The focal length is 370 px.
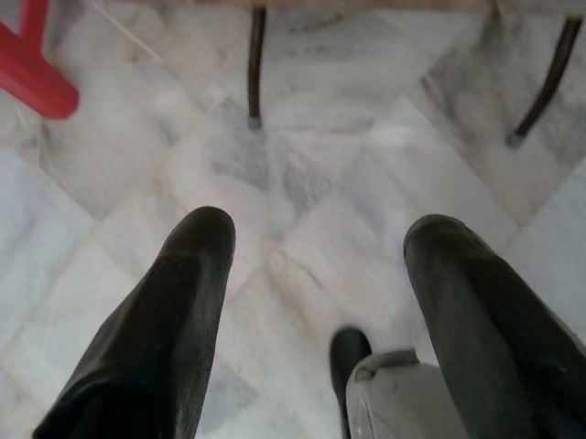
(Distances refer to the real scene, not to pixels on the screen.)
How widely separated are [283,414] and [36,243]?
0.535 metres

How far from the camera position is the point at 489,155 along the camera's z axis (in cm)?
65.0

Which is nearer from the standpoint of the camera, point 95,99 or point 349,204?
point 349,204

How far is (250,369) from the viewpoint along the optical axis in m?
0.608

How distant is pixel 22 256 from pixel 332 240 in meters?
0.563

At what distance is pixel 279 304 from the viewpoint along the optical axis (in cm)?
62.3

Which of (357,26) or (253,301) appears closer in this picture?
(253,301)

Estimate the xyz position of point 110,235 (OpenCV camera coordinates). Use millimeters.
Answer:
(-336, 36, 663)

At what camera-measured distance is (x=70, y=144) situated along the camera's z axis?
69.8 cm

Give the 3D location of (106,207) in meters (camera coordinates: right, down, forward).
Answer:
(-0.347, -0.016, 0.672)

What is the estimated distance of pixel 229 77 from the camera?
2.300 feet

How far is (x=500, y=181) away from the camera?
0.641m

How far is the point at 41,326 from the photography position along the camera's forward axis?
0.646 metres

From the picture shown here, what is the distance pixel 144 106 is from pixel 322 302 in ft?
1.618

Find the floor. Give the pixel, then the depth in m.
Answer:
[302,155], 0.663 m

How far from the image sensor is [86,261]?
0.659 m

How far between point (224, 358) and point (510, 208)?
21.54 inches
